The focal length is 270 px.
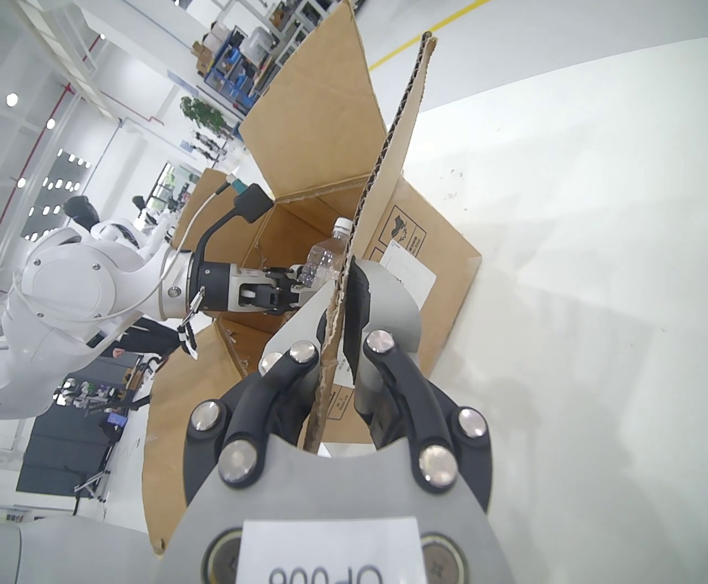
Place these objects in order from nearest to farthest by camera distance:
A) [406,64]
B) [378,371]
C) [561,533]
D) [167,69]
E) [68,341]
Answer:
[378,371] → [561,533] → [68,341] → [406,64] → [167,69]

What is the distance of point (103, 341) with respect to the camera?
26.0 cm

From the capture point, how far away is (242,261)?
0.406 meters

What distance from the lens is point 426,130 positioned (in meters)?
0.469

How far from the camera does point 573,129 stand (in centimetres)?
28.0

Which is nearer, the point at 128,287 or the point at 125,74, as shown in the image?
the point at 128,287

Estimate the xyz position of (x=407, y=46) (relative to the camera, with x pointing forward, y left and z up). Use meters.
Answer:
(2.093, -0.503, 1.980)

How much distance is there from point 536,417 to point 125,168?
25.194 ft

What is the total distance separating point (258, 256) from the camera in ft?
1.357

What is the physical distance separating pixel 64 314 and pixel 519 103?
592mm

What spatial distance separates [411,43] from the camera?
2.052m

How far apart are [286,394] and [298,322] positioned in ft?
0.091

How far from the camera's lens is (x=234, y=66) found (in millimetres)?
4151

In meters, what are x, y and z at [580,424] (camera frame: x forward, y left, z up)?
(0.185, -0.176, -0.107)

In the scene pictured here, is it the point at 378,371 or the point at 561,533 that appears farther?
the point at 561,533

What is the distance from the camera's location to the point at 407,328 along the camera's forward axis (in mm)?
95

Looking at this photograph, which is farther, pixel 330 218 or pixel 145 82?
pixel 145 82

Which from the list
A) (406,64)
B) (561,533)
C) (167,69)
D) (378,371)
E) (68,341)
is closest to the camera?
(378,371)

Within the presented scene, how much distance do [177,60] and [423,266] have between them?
601.9 centimetres

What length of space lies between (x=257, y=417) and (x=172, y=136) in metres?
7.440

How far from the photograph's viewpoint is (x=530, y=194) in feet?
0.942

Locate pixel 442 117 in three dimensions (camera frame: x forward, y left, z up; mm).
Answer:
(453, -168, 292)

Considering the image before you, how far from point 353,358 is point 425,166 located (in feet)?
1.362
